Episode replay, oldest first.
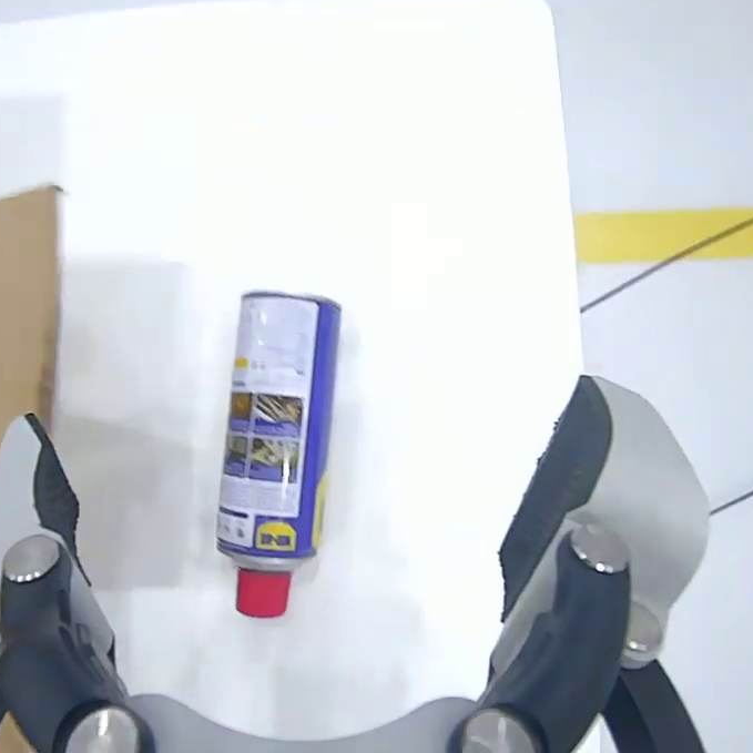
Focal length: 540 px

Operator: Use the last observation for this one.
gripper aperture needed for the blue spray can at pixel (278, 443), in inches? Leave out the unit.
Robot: 2.4
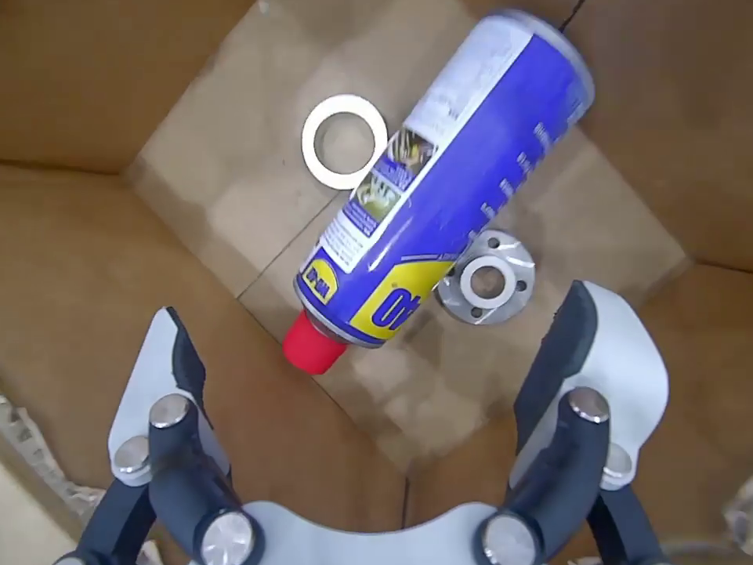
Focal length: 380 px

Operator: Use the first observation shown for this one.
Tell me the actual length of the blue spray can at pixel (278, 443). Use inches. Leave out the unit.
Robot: 7.5
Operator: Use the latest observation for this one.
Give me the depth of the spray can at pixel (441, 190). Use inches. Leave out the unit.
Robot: 6.3
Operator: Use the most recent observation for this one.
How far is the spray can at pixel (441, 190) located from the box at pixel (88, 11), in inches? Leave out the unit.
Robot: 6.6
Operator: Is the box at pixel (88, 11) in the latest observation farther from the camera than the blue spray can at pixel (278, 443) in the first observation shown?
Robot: No
